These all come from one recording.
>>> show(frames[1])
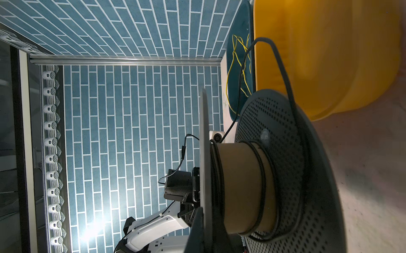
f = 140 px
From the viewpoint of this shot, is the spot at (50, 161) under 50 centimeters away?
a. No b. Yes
a

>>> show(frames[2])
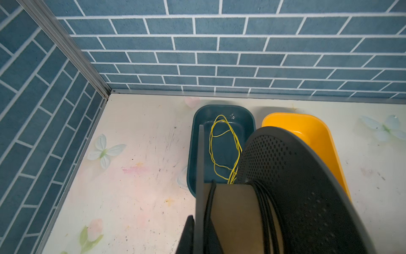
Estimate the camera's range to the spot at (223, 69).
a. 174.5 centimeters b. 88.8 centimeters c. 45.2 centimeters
c

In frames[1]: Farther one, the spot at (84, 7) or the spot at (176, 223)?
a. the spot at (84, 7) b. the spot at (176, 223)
a

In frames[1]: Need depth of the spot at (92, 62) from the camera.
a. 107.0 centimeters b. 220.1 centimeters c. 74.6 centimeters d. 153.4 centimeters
c

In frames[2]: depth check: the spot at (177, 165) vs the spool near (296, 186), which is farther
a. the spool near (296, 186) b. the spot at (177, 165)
b

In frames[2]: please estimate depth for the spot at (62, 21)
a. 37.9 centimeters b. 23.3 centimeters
a

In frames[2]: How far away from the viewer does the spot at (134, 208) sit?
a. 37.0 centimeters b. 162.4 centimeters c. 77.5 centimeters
a

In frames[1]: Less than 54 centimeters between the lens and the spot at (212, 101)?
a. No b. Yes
a

